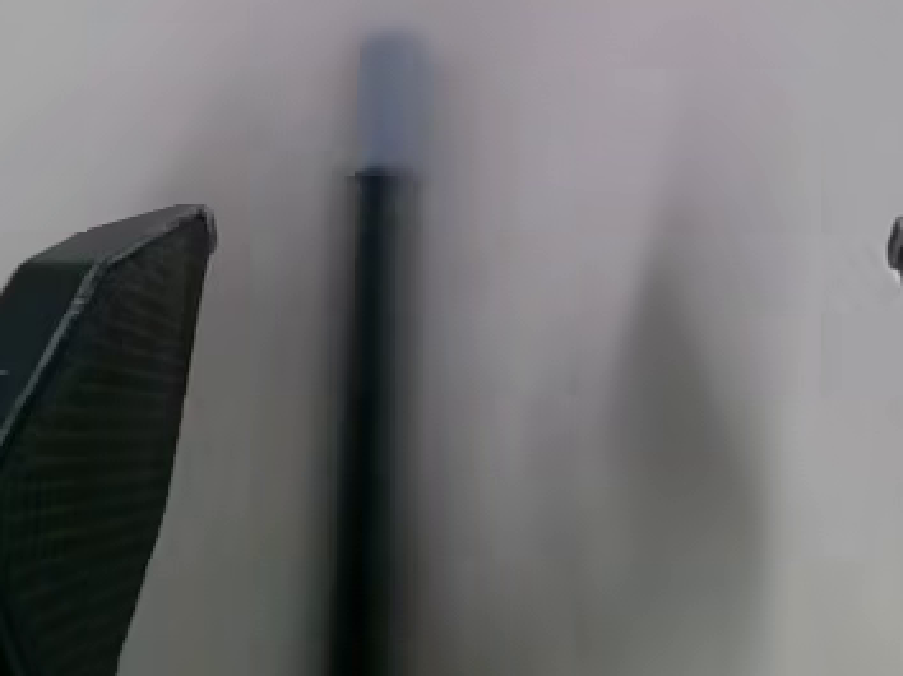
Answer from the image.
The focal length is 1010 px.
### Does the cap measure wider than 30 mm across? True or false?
False

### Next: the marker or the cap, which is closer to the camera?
The marker

